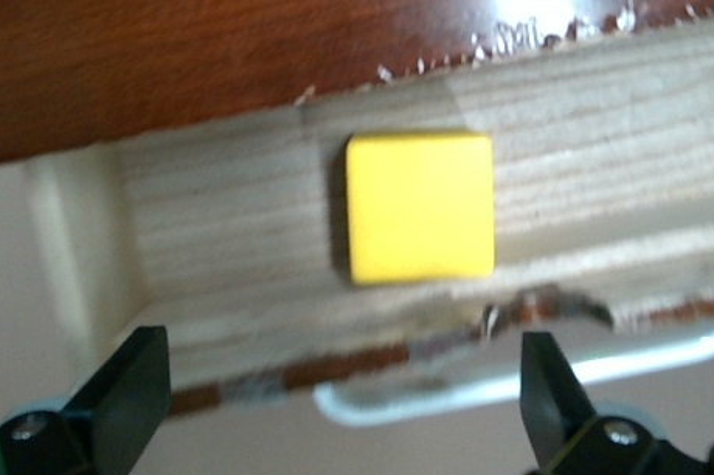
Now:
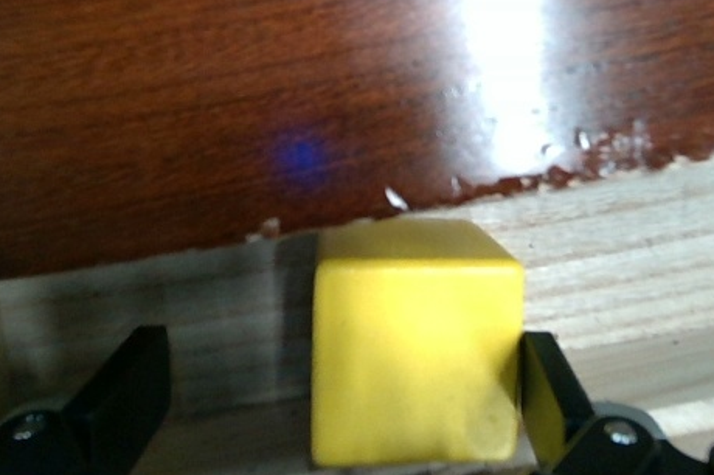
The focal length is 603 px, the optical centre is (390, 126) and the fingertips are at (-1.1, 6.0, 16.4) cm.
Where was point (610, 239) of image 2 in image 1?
[575, 138]
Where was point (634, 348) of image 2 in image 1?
[597, 221]
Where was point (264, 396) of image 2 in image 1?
[318, 264]
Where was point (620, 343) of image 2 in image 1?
[587, 220]
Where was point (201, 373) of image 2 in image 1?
[270, 249]
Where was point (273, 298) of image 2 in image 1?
[321, 191]
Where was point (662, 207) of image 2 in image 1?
[614, 112]
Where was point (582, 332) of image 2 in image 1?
[557, 212]
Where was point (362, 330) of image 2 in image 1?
[381, 186]
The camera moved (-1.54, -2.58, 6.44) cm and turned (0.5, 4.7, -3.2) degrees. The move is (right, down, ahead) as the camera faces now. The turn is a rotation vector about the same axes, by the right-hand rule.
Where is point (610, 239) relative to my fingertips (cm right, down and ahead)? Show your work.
Same point in image 1: (575, 138)
Lens distortion: small
Without the rotation = (575, 138) rotated by (-0.5, -4.7, 3.2) degrees = (521, 152)
Shift in x = 521 - 610 = -89 px
Pixels from centre = 521 - 390 = 131 px
Depth = (focal length * move right - pixels from centre * move ahead) / shift = (603 * (-1.54) - 131 * 6.44) / (-89) = (-928.62 - 843.64) / (-89) = -1772.26 / (-89) = 19.9 cm
Right of the camera = (x - centre x) * depth / focal length = (610 - 390) * 19.9 / 603 = 7.3 cm
Down from the camera = (y - centre y) * depth / focal length = (239 - 126) * 19.9 / 603 = 3.7 cm
Offset = (right, down, depth) - fingertips = (7.3, 3.7, 19.9) - (-1.1, 6.0, 16.4) = (8.4, -2.3, 3.5) cm
Between the fingers? no
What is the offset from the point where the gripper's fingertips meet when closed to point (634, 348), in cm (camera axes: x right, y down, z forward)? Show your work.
Same point in image 1: (597, 221)
Lens distortion: small
Without the rotation = (597, 221) rotated by (-0.5, -4.7, 3.2) degrees = (538, 234)
Shift in y = 234 - 348 = -114 px
Pixels from centre = 234 - 126 = 108 px
Depth = (focal length * move down - pixels from centre * move ahead) / shift = (603 * (-2.58) - 108 * 6.44) / (-114) = (-1555.74 - 695.52) / (-114) = -2251.26 / (-114) = 19.7 cm
Right of the camera = (x - centre x) * depth / focal length = (634 - 390) * 19.7 / 603 = 8.0 cm
Down from the camera = (y - centre y) * depth / focal length = (348 - 126) * 19.7 / 603 = 7.3 cm
Offset = (right, down, depth) - fingertips = (8.0, 7.3, 19.7) - (-1.1, 6.0, 16.4) = (9.1, 1.3, 3.3) cm
Between the fingers? no
